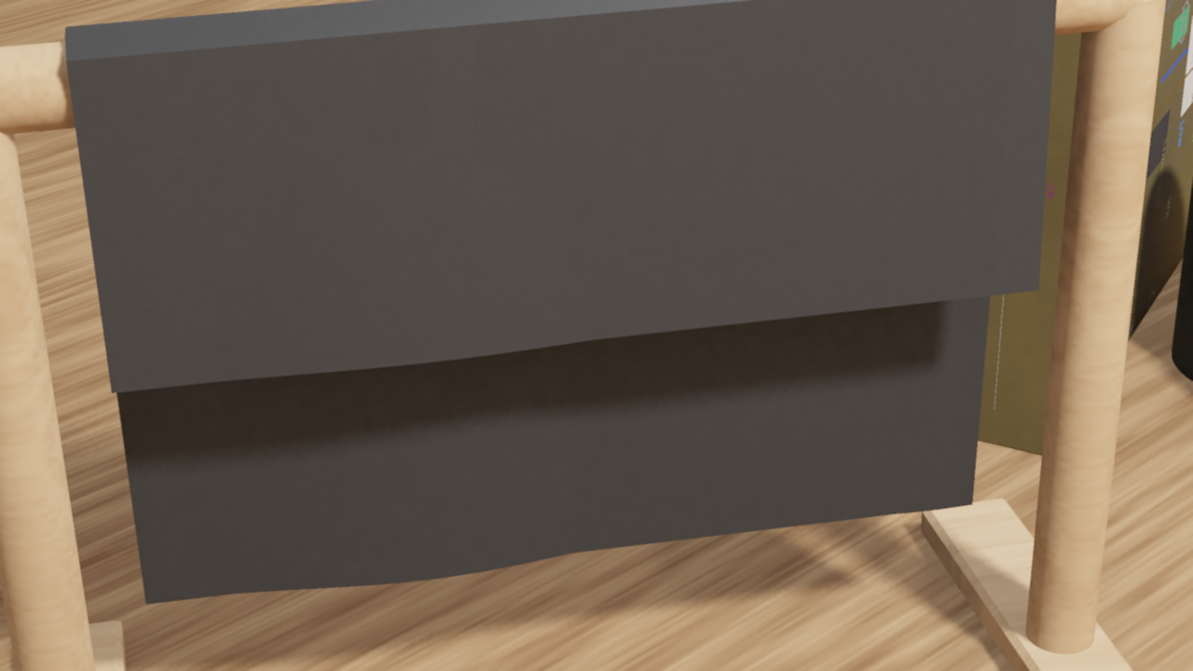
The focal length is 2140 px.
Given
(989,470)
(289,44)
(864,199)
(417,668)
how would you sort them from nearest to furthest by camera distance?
(289,44) < (864,199) < (417,668) < (989,470)

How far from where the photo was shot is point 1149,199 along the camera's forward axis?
2.731 feet

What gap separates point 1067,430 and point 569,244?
0.167m

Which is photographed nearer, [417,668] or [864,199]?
[864,199]

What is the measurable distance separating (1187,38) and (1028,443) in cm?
18.1

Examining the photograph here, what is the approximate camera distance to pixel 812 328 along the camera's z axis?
0.607 m

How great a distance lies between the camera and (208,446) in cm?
58.6

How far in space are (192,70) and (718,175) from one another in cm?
13.4

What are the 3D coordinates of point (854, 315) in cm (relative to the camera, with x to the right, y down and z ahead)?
(7.3, -0.6, 60.8)

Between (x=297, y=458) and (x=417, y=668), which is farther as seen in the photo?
(x=417, y=668)

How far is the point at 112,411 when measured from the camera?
81.6 centimetres

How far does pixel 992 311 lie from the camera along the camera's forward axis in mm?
760

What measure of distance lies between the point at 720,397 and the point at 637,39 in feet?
0.421

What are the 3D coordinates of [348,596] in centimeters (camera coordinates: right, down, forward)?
(-8.2, 8.6, 70.3)

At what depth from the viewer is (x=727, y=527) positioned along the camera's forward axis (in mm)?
634

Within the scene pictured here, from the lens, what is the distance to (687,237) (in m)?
0.550

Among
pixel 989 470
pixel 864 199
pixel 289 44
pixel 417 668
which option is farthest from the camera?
pixel 989 470

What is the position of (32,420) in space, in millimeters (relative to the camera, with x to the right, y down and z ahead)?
(-142, 21, 539)

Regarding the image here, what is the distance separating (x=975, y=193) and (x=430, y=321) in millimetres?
147

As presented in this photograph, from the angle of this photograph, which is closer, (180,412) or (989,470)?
(180,412)

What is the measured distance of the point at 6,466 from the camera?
54.3cm

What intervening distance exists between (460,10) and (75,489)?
12.57 inches

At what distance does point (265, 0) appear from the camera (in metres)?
1.247
